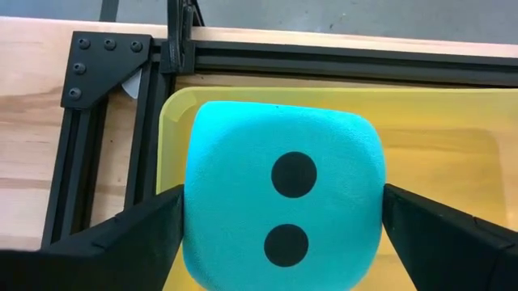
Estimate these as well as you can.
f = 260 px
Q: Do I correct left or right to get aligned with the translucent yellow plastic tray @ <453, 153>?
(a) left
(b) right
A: (b)
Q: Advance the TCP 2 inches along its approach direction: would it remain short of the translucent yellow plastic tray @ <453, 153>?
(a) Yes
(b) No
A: (a)
